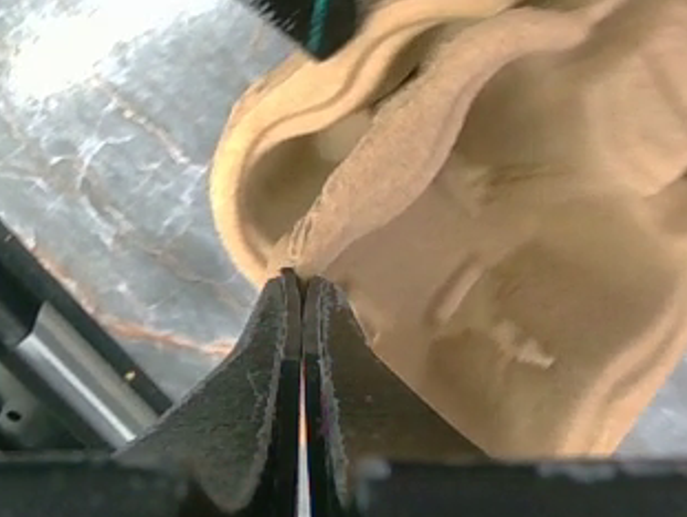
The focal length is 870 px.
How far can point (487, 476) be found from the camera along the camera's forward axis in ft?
0.115

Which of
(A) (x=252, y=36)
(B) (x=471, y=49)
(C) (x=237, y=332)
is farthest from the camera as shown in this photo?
(C) (x=237, y=332)

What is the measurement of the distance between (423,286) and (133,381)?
0.191 metres

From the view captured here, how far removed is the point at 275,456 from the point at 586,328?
0.456ft

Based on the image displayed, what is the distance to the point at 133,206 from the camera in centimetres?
30.1

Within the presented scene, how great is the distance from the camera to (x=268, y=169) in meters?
0.219

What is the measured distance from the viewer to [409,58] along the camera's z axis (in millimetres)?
198

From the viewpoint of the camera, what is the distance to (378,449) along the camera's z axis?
81 mm

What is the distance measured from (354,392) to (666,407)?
11.39 inches

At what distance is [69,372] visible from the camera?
13.70 inches

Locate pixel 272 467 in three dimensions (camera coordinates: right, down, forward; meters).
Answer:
(-0.006, 0.018, 0.075)

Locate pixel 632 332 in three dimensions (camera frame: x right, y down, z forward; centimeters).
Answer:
(6.6, 1.6, 20.1)

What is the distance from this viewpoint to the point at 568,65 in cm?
18.3

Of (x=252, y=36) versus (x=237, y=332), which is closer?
(x=252, y=36)

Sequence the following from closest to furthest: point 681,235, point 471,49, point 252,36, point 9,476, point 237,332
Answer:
point 9,476 < point 471,49 < point 681,235 < point 252,36 < point 237,332

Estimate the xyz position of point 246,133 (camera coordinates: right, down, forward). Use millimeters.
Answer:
(-24, -31, 210)

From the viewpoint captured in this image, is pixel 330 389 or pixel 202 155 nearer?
pixel 330 389

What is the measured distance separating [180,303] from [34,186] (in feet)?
0.226

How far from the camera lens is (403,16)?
7.42 inches

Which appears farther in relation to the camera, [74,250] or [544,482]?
[74,250]

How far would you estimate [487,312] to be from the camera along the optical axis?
0.694 ft

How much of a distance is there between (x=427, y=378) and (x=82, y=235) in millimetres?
161

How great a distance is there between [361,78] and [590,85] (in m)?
0.051
